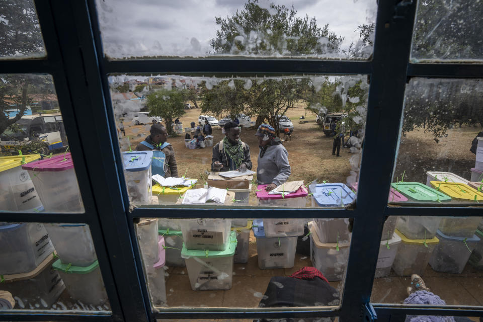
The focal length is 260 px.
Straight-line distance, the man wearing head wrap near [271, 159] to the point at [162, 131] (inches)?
54.0 in

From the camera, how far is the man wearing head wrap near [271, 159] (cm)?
318.5 cm

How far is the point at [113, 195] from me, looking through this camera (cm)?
233.2 cm

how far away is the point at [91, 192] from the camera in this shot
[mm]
2332 mm

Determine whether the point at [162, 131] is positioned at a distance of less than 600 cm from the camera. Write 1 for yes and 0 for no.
1

